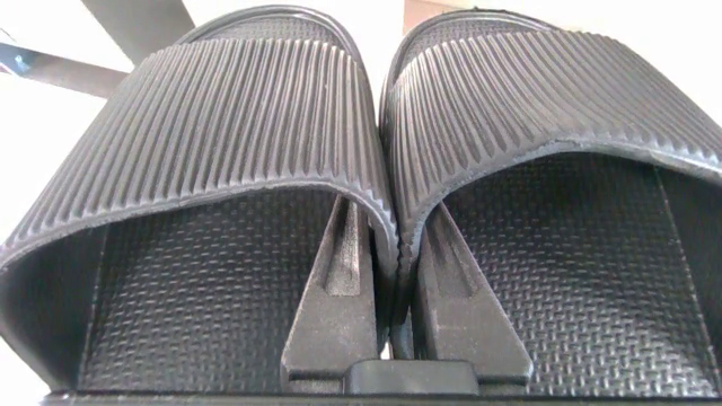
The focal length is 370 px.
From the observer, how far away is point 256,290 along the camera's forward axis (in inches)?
4.94

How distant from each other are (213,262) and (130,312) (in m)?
0.030

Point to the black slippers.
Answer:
(260, 134)

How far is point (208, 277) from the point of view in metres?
0.128

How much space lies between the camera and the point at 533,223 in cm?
13.4

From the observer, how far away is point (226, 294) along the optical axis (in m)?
0.126

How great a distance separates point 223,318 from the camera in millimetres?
121

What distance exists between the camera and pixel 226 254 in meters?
0.130

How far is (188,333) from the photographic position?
0.388 feet

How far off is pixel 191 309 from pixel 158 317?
0.010m

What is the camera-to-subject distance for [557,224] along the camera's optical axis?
133mm

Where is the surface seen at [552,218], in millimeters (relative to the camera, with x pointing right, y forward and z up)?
(70, 134, -6)

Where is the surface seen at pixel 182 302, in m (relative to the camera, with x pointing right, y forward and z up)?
(-0.060, 0.124, -0.034)
